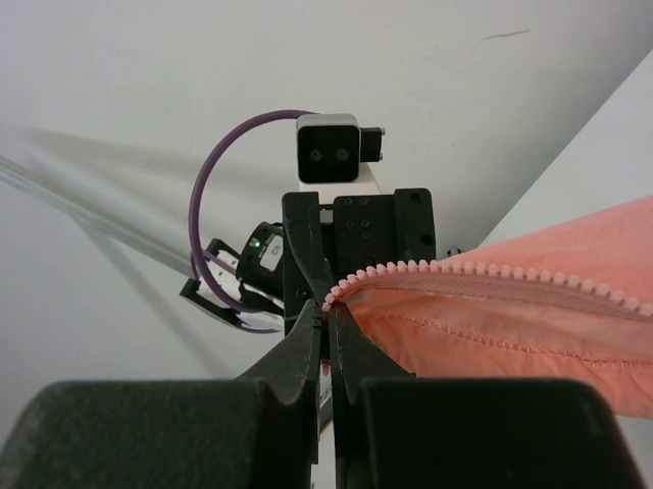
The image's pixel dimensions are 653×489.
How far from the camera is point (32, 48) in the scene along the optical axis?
2.438ft

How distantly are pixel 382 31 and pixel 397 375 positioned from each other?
688 millimetres

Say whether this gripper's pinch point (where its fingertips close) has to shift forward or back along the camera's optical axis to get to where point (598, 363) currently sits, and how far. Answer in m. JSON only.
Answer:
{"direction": "forward", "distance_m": 0.031}

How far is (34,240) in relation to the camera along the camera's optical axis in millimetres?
972

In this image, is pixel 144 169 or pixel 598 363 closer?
pixel 598 363

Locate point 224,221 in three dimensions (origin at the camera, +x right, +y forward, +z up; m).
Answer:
(-0.233, 0.878, 0.056)

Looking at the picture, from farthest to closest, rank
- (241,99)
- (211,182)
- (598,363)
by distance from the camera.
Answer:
(211,182), (241,99), (598,363)

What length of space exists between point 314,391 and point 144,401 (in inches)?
1.65

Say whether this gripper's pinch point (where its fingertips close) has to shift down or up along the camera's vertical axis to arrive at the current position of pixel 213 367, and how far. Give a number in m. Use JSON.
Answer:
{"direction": "down", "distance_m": 0.309}

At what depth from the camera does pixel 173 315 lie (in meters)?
1.031

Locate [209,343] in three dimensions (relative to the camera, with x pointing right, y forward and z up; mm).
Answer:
(-324, 1065, -257)

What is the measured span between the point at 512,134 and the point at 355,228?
0.577m

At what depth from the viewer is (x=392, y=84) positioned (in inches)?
27.14

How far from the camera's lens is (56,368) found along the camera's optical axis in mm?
1219

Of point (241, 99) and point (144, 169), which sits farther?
point (144, 169)

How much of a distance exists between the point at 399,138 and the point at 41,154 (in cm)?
76.2

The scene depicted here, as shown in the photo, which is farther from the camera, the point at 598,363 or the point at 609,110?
the point at 609,110

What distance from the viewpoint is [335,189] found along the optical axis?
10.97 inches

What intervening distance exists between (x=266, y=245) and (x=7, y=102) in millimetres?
827

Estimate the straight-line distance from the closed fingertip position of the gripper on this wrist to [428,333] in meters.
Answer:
0.054

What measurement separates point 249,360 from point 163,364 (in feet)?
0.876

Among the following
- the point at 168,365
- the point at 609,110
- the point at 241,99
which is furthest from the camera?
the point at 168,365

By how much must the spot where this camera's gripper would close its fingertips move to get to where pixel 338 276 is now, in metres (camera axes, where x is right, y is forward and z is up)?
(0.006, 0.092, 0.006)

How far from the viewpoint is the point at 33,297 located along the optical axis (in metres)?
1.077

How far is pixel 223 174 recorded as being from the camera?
823 millimetres

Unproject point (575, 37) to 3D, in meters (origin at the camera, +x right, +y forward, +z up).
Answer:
(0.378, 0.614, 0.326)

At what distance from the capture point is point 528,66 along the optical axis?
64.5cm
